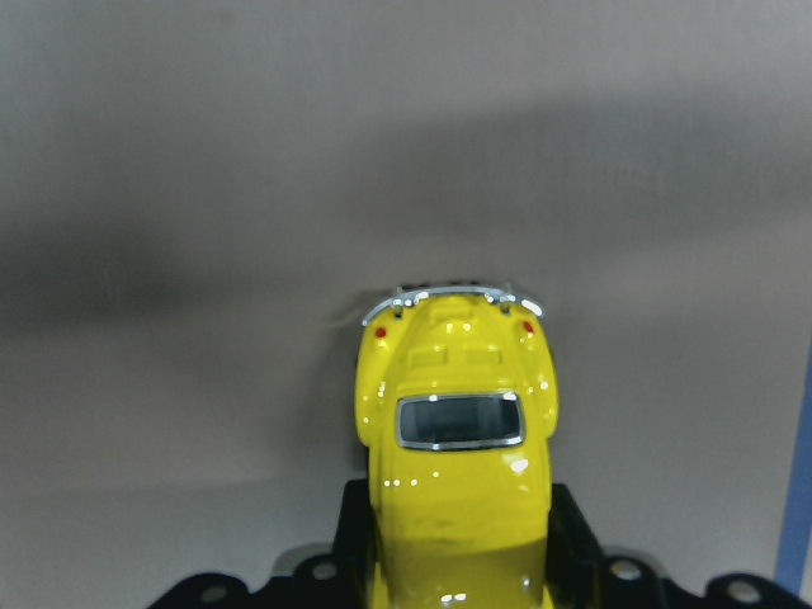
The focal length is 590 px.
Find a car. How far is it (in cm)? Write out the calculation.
Pixel: (457, 445)
Edges: (368, 446), (547, 445)
Apparent span = sqrt((547 - 368)^2 + (446 - 445)^2) = 179 px
Physical span ≈ 4.1 cm
Depth = focal length * physical span / apparent span = 590 * 4.1 / 179 = 13.5 cm
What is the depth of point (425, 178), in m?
0.13
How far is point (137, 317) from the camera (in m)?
0.14
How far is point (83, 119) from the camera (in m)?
0.12
